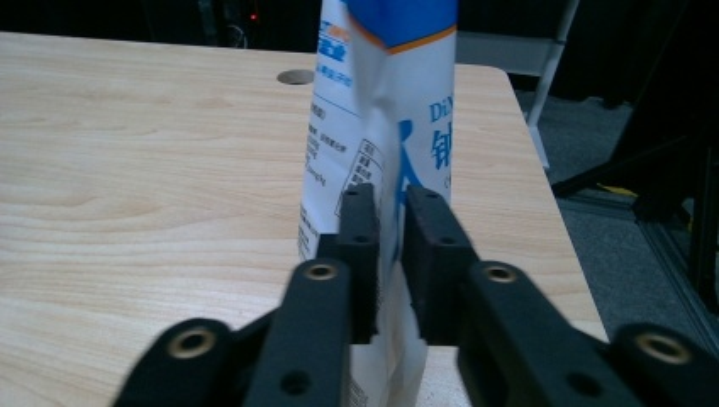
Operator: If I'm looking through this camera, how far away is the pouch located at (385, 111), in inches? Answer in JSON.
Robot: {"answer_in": 3.9}
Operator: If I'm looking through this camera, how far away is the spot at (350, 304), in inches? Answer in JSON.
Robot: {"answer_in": 2.6}
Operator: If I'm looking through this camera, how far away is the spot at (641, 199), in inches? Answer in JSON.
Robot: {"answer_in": 44.1}
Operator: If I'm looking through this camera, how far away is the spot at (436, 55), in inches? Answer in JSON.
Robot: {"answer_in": 3.8}
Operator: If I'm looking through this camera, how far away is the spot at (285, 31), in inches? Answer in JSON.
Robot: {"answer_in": 65.6}
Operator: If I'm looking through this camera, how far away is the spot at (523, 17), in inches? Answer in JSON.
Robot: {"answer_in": 55.0}
